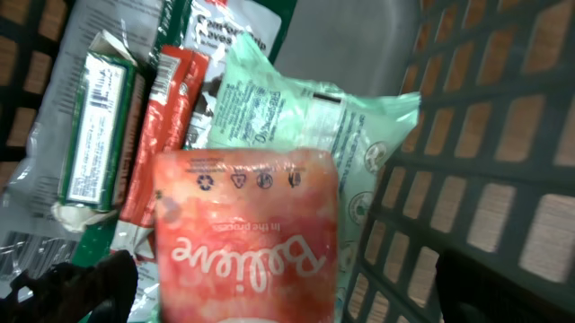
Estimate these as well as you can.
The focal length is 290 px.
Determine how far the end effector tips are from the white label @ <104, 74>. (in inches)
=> 6.1 in.
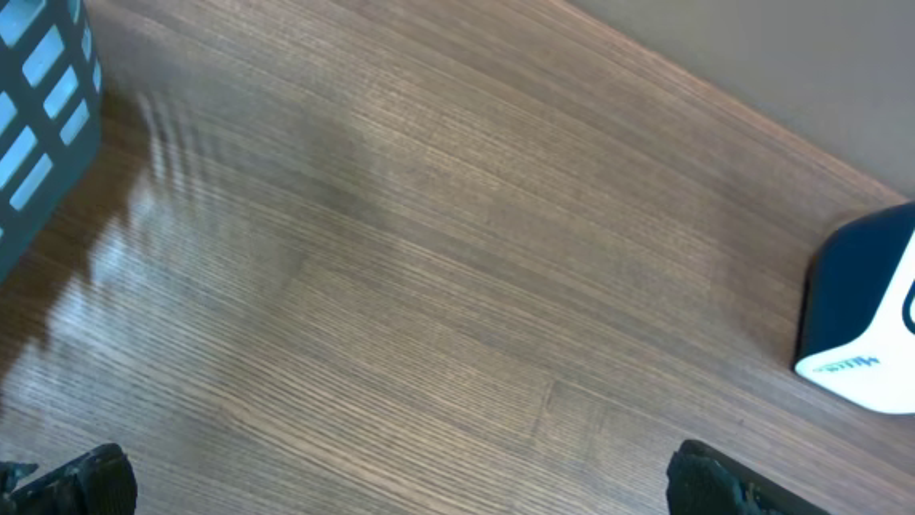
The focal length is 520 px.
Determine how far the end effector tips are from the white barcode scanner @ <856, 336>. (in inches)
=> 13.8 in.
